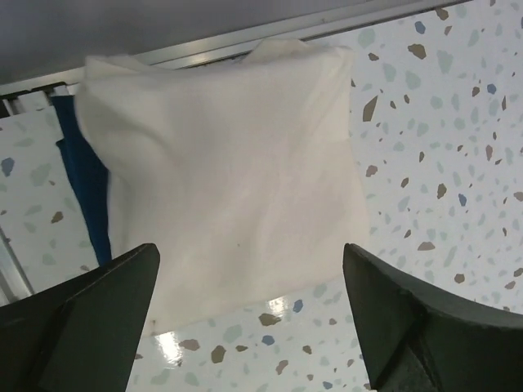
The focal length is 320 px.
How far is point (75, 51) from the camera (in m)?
0.276
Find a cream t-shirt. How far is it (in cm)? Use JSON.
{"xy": [229, 155], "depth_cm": 27.9}
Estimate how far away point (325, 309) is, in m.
0.378
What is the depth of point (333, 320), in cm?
38.3
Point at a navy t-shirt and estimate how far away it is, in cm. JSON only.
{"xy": [86, 188], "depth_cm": 25.6}
